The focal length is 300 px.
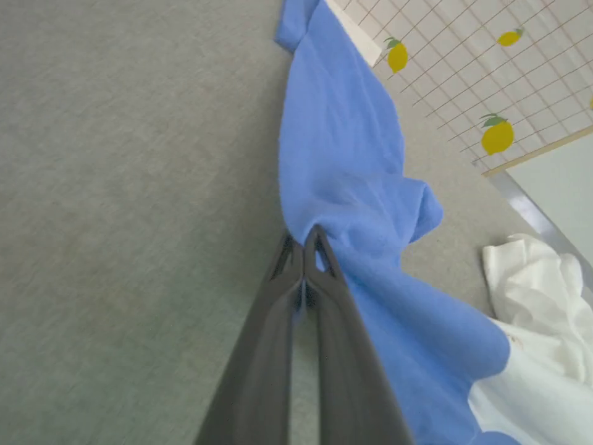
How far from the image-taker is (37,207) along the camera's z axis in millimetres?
132

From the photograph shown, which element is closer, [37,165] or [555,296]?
[37,165]

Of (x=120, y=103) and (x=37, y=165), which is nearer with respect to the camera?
(x=37, y=165)

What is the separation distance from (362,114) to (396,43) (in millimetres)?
600

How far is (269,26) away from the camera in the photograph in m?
0.26

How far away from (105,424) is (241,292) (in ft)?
0.26

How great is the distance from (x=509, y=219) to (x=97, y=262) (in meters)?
0.40

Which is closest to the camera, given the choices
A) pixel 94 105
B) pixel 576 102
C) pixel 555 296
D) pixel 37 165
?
pixel 37 165

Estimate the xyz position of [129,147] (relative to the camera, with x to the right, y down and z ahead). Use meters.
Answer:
(-0.090, -0.041, 0.161)

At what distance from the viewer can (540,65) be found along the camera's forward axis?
614 millimetres

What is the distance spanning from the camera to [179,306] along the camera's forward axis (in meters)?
0.15

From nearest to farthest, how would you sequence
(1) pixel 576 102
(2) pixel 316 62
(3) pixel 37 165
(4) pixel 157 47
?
(3) pixel 37 165, (4) pixel 157 47, (2) pixel 316 62, (1) pixel 576 102

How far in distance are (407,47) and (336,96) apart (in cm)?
60.2

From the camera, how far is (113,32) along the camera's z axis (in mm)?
181

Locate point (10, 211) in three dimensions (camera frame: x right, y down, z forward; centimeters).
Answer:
(-12.5, -0.5, 12.7)

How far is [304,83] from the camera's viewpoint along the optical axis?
0.726 ft

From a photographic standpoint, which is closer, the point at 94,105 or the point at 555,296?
the point at 94,105

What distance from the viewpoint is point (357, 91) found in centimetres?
24.6

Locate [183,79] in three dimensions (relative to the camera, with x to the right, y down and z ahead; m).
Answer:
(-0.074, -0.094, 0.194)

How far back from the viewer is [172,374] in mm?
138

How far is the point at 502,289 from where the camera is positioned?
11.17 inches

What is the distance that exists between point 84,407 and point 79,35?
0.646 feet

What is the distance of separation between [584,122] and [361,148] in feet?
2.43
